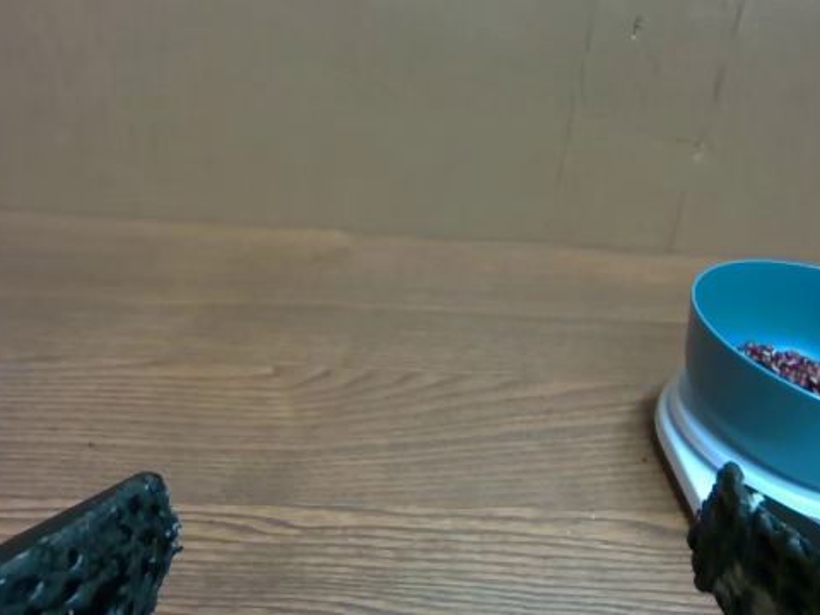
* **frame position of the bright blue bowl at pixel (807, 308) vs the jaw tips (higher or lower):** Higher.
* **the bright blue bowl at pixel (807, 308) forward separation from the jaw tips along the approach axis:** 265 mm.
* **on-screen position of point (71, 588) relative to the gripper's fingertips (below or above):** Below.
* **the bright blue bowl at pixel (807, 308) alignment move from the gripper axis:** Right 244 mm, down 91 mm.
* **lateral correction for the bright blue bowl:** Right 244 mm.
